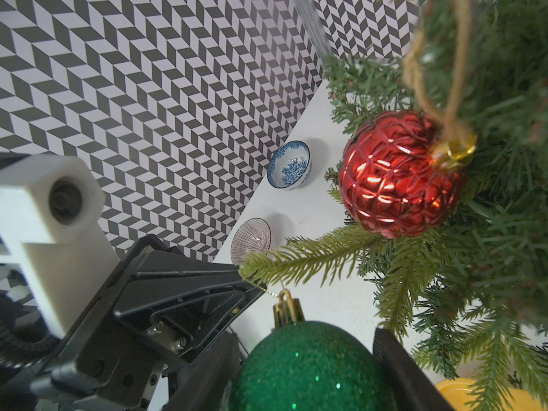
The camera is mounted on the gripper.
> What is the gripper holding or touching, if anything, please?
A glittery green bauble
> From where the camera is, is the ribbed bowl at pixel x=251, y=240 the more distant one compared to pixel x=477, y=337?
yes
> How far does the camera sit from pixel x=506, y=124? Tell me briefly.
6.3 cm.
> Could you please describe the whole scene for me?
A dark gripper is beside green, needle-covered branches, with a shiny red bauble and a glittery green one nearby. Behind them, a blue-and-white bowl and a ribbed bowl sit on a white surface. The backdrop has a bold geometric pattern in dark grey and white.
> need distance the ribbed bowl at pixel x=251, y=240 to the blue-and-white bowl at pixel x=289, y=165
Answer in a sentence.
The distance is about 21.6 cm.
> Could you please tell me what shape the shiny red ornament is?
It is round, like a ball, with a bumpy surface.
> Find the depth of the blue-and-white bowl at pixel x=289, y=165. Tell me briefly.
63.4 cm.
